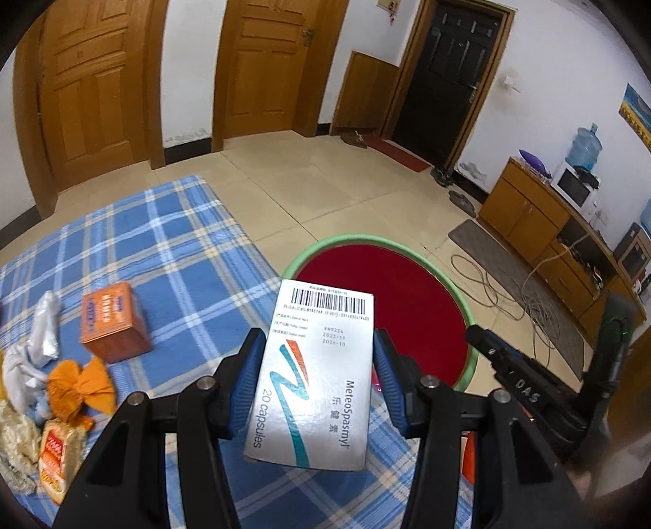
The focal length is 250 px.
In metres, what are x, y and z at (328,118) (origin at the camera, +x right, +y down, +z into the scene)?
(0.037, -1.363, 2.091)

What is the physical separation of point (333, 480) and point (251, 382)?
120 millimetres

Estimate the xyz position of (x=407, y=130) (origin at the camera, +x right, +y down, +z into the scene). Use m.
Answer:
(0.918, -1.497, 2.438)

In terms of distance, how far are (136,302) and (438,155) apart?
9.033 ft

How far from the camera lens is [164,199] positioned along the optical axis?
0.965 feet

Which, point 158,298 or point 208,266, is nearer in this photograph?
point 158,298

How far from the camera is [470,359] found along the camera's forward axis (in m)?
0.233

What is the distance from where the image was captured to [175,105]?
44.11 inches

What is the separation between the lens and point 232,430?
0.194 ft

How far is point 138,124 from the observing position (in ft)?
3.753

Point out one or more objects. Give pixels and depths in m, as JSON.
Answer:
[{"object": "bin", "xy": [460, 304], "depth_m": 0.294}, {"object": "bench", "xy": [168, 261], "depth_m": 0.229}, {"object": "capsule box", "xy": [316, 376], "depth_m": 0.098}]

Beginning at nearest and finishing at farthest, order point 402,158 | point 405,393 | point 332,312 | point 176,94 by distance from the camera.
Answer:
point 405,393 → point 332,312 → point 176,94 → point 402,158

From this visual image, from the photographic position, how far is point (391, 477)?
13.6 cm

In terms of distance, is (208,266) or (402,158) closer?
(208,266)

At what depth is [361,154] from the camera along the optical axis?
79.84 inches

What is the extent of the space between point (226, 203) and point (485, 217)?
1763 mm

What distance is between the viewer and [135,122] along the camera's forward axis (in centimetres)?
111.9

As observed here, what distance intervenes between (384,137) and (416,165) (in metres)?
0.646
